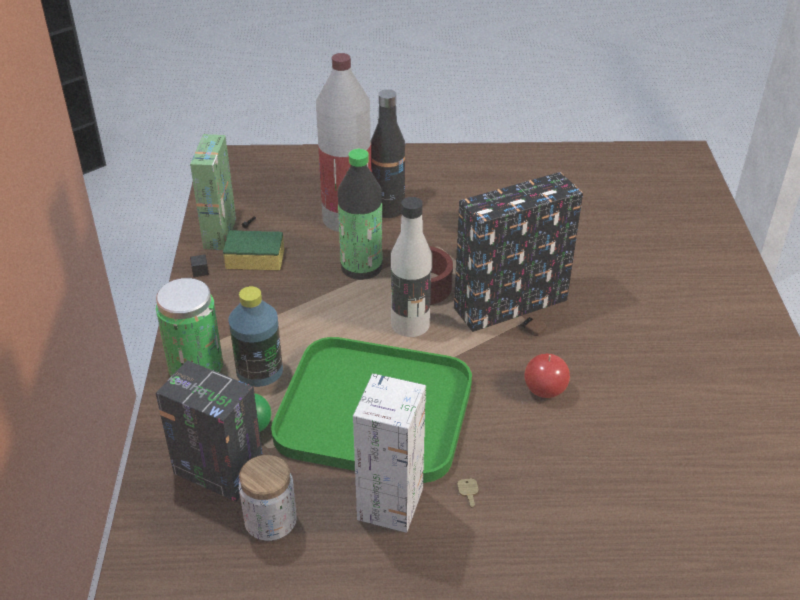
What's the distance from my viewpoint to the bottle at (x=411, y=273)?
Depth: 4.8 feet.
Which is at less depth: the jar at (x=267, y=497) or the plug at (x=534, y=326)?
That would be the jar.
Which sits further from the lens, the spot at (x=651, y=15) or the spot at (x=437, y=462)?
The spot at (x=651, y=15), it's more distant.
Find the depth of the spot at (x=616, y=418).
Approximately 4.6 feet.
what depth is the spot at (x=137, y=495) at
Approximately 4.3 feet.
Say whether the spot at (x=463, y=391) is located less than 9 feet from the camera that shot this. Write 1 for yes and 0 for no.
1
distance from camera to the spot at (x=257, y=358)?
Somewhere near 4.7 feet.
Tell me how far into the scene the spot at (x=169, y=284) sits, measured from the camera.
The camera is 4.6 feet from the spot at (x=169, y=284).
